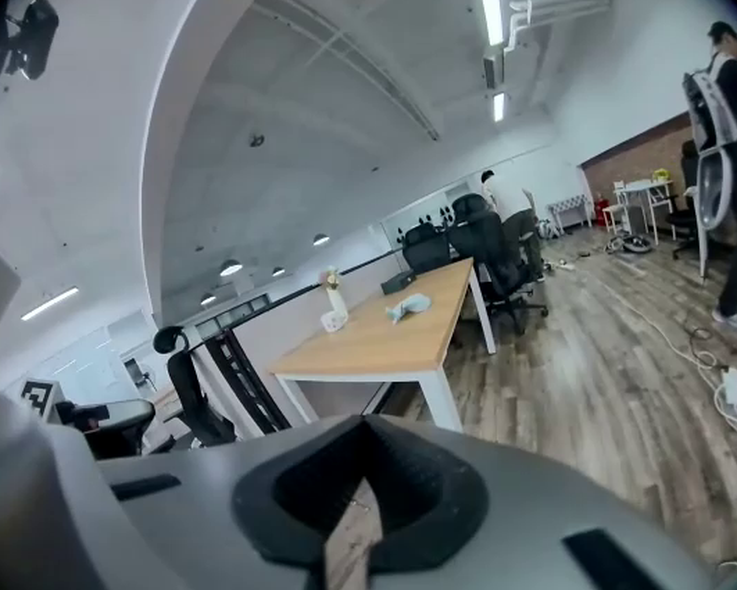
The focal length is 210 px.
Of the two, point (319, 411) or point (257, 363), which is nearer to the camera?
point (257, 363)

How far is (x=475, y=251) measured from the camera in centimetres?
157.8

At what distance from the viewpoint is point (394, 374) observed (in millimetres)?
484

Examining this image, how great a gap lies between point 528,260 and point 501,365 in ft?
2.924

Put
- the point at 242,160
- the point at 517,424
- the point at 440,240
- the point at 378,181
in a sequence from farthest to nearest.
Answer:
the point at 378,181 → the point at 242,160 → the point at 440,240 → the point at 517,424

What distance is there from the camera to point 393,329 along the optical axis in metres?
0.686

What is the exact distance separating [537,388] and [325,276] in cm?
137.0

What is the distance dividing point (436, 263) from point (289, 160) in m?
3.398

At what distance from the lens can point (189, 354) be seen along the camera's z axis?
40.49 inches

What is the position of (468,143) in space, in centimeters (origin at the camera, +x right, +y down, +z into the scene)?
(240.1, -368.5, 422.1)

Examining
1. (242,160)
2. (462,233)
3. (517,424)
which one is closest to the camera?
(517,424)

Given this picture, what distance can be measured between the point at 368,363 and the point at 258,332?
2.018ft

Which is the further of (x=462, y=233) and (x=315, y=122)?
(x=315, y=122)

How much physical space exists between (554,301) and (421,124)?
4.287 m

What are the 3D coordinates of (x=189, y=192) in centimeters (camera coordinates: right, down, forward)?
(-290.6, -174.1, 261.9)

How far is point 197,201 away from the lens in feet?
9.605

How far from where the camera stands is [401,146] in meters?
4.736

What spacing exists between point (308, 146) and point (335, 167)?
115.5 centimetres

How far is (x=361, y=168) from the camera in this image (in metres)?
4.998

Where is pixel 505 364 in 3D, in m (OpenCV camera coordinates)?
(0.952, 0.465, 1.244)

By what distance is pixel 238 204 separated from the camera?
12.315 ft

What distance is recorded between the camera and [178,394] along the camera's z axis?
0.774m

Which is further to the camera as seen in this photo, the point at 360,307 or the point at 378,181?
the point at 378,181
